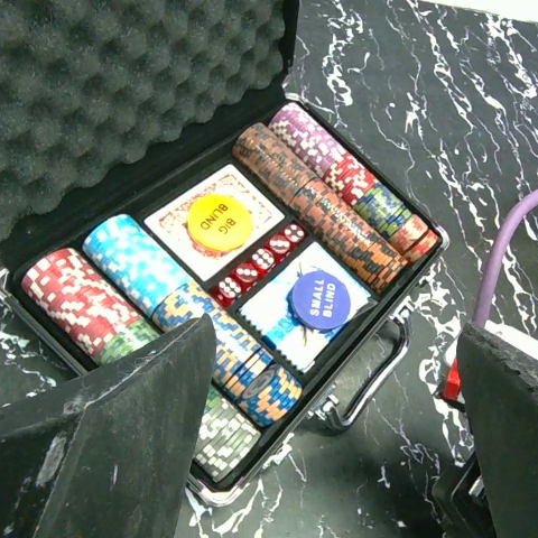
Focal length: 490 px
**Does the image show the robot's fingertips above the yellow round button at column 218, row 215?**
no

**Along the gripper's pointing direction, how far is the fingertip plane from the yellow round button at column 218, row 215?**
7.5 inches

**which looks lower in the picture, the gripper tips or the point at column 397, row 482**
the point at column 397, row 482

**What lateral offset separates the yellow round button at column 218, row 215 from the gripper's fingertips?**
3.6 inches to the left

